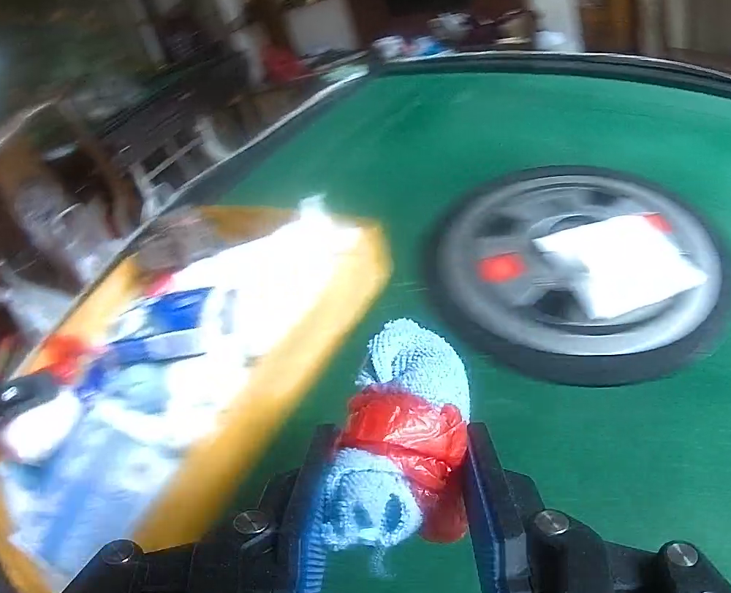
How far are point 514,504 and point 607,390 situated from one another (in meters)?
0.152

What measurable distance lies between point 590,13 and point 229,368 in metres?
1.118

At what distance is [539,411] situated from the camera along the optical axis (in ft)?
0.668

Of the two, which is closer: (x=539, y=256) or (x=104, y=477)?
(x=104, y=477)

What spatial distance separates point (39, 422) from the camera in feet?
0.679

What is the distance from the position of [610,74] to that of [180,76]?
1728 mm

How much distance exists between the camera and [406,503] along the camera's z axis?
0.289 feet

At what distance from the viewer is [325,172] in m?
0.454

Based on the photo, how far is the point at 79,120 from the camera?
2.531ft

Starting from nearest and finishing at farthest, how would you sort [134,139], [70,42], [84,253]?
[84,253]
[134,139]
[70,42]

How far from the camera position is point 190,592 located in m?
0.057

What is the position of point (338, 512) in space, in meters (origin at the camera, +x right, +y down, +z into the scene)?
(-0.006, 0.046, 0.088)

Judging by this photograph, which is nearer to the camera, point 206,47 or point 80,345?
point 80,345

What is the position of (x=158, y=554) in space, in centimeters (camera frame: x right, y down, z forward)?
(-4.1, 4.8, 6.9)

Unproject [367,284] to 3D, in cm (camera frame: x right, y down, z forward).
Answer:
(0.1, -0.8, 28.3)

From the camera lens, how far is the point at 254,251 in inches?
12.42

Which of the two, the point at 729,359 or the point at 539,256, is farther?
the point at 539,256

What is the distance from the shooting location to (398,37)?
7.595 ft

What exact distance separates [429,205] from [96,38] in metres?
3.297

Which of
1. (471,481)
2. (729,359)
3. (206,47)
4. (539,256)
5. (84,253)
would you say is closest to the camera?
(471,481)

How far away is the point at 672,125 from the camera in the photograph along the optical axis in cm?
37.2

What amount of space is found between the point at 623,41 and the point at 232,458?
3.874 feet

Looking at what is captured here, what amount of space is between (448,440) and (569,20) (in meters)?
2.456
